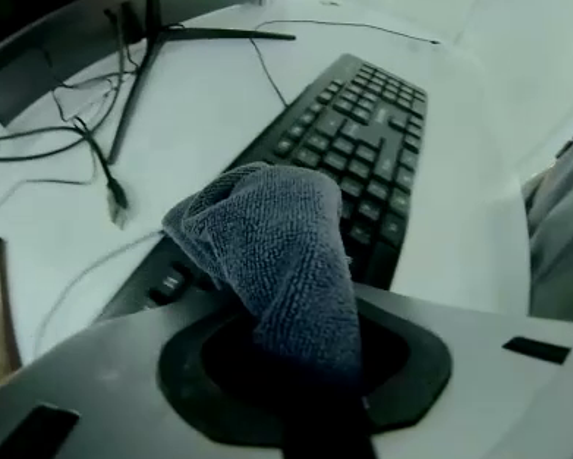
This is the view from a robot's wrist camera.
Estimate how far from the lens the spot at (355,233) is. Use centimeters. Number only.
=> 14.0
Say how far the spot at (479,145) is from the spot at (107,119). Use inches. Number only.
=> 17.8
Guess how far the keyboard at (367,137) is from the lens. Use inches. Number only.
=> 6.9
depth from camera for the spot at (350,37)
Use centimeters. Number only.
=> 31.0
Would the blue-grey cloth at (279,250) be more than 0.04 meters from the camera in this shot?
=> yes
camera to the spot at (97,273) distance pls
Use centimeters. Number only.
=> 13.0
